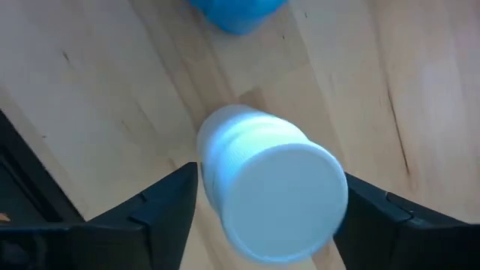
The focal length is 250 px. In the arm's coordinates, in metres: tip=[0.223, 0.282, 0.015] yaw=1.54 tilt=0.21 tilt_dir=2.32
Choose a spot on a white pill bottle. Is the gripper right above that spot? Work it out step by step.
White pill bottle: at (259, 165)
Spot straight below the gripper: (262, 176)
Offset right in the picture ~ -0.012 m
Offset up in the picture ~ 0.019 m
Picture right, in the arm's axes = (cos(yaw), sin(yaw)) = (cos(1.54), sin(1.54)) = (0.031, 1.000)
Picture up, in the arm's axes = (-sin(yaw), cos(yaw)) = (-1.000, 0.031)
Move = offset right * picture right + offset up * picture up = -0.012 * (0.031, 1.000) + 0.019 * (-1.000, 0.031) = (-0.019, -0.011) m
Goal = tip + move = (0.223, 0.282) + (-0.019, -0.011) = (0.204, 0.271) m
Distance to move = sqrt((-0.019)**2 + (-0.011)**2) = 0.022 m
Lined up (within 0.02 m)? 0.022 >= 0.02, so no
